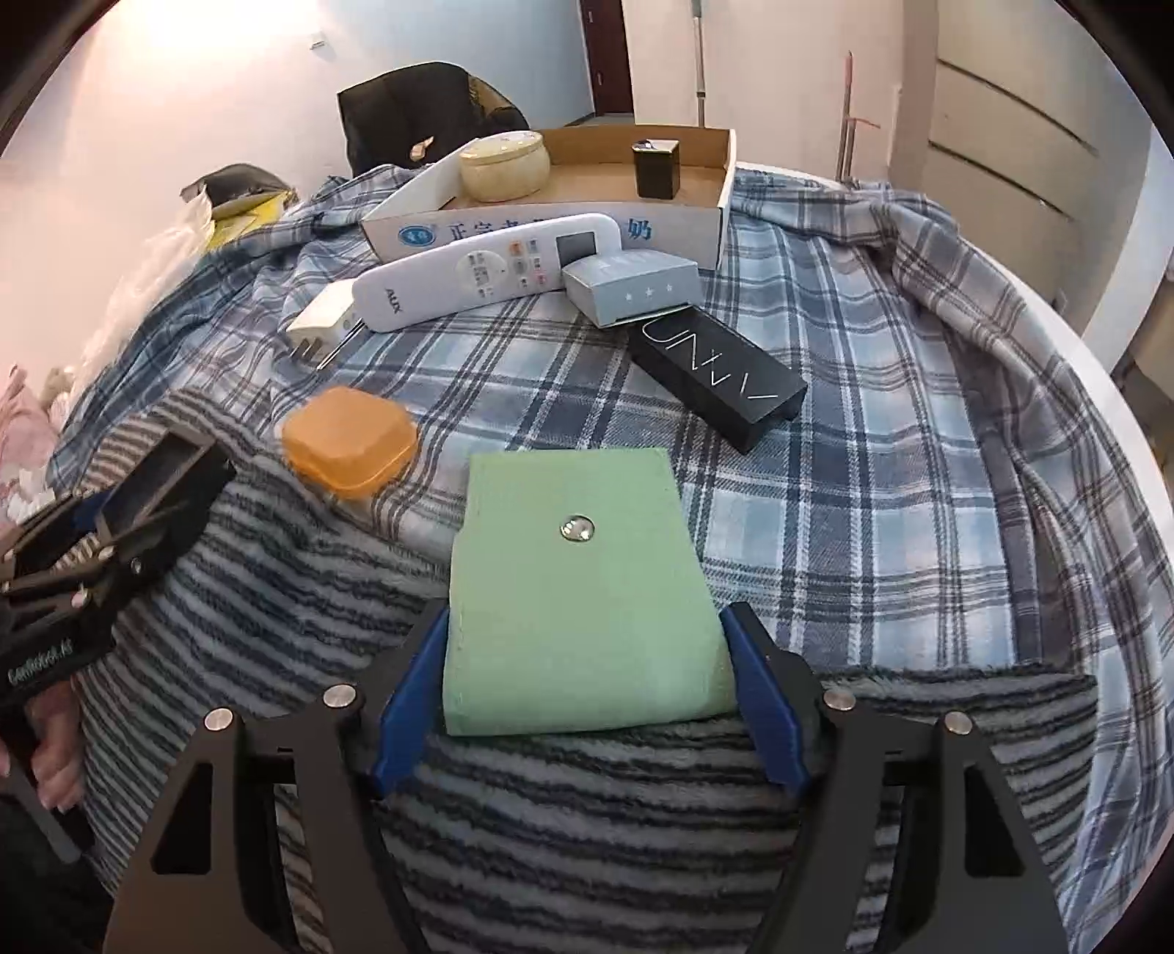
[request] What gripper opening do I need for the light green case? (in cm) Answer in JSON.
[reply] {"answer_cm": 6.7}
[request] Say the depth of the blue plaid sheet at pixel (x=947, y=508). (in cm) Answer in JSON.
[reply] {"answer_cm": 13.2}
